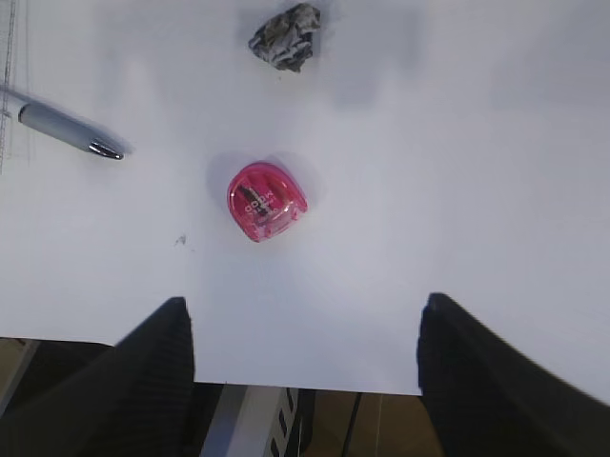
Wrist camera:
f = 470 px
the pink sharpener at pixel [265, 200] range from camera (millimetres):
250
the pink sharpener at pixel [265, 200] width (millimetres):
38
